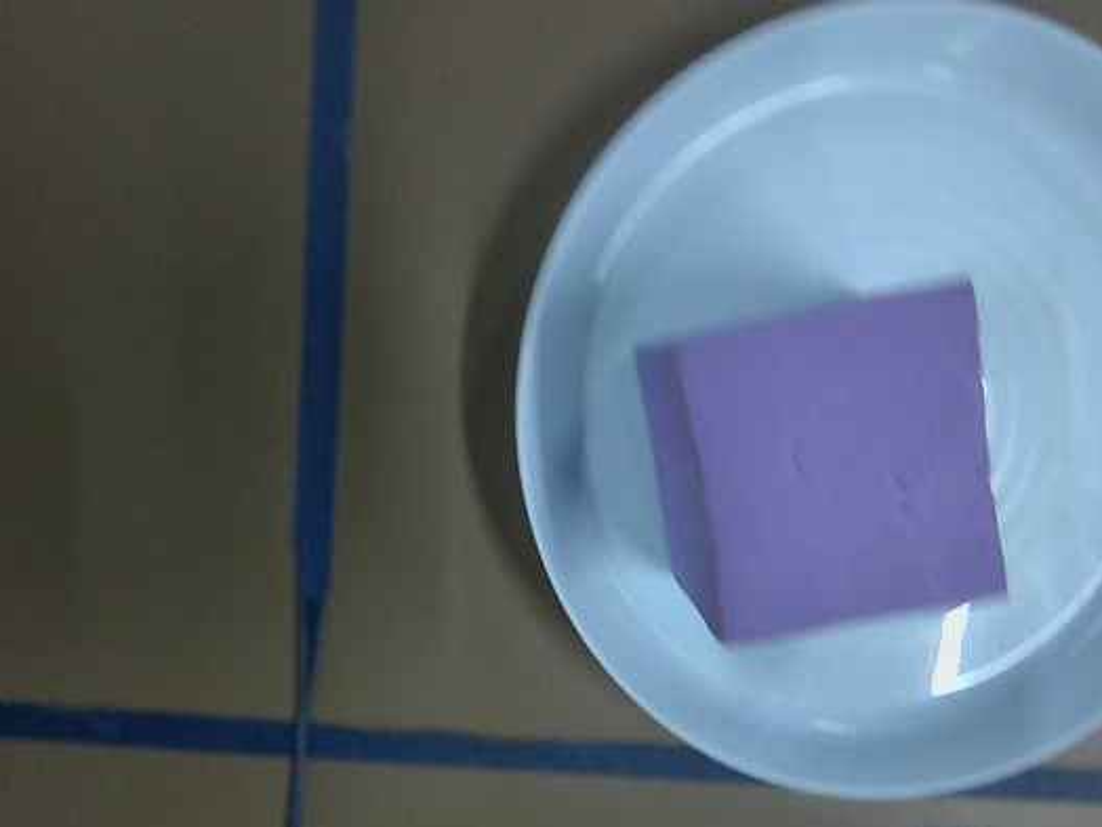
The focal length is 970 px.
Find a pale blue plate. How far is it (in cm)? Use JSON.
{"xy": [602, 276], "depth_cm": 24.8}
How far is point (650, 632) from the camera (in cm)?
26.3
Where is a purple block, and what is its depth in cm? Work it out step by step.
Pixel: (831, 451)
Opposite edges: (803, 315), (854, 620)
Size in pixels = √((854 - 803)² + (620 - 315)²) = 309 px
Real size ≈ 6.4 cm
Depth = focal length · real size / size in pixels = 970 · 6.4 / 309 = 20.1 cm
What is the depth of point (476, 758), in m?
0.269
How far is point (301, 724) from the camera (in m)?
0.265
